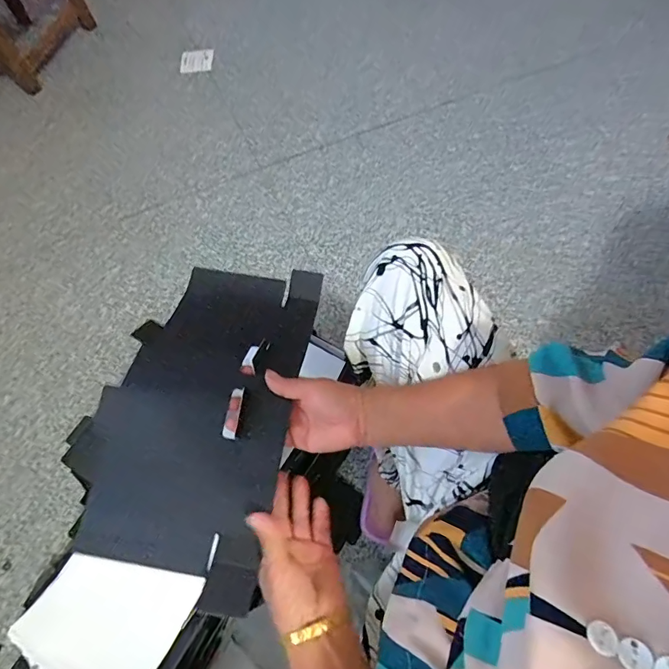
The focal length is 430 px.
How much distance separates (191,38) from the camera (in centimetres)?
134.6

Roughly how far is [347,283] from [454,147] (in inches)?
19.75

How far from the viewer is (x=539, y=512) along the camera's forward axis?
8.90 inches

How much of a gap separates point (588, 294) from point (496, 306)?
19.5cm

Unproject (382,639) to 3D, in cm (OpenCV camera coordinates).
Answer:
(3.8, 23.8, 33.7)

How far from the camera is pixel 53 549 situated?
71.0 cm

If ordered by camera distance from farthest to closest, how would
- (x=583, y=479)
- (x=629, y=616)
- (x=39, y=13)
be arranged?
1. (x=39, y=13)
2. (x=583, y=479)
3. (x=629, y=616)

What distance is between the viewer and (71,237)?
101.3 centimetres

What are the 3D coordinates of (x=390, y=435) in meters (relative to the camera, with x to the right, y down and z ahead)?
(0.054, 0.096, 0.409)

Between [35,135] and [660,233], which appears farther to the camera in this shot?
[35,135]

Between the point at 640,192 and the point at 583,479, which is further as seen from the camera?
the point at 640,192

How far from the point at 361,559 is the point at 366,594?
4.7cm

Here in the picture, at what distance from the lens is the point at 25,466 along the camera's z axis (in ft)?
2.525

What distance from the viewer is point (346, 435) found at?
0.418 meters

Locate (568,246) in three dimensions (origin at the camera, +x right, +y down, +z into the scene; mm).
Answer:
(521, -197, 960)

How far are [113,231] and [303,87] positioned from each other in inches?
26.21

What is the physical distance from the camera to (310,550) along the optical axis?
412 mm

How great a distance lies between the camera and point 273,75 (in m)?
1.268

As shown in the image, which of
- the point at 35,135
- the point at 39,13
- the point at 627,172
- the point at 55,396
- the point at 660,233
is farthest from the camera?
the point at 39,13

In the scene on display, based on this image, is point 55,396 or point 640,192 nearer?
point 55,396

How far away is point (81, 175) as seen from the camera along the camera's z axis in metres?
1.095

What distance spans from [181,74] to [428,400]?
1.344 metres

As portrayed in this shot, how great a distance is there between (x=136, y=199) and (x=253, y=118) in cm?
38.3
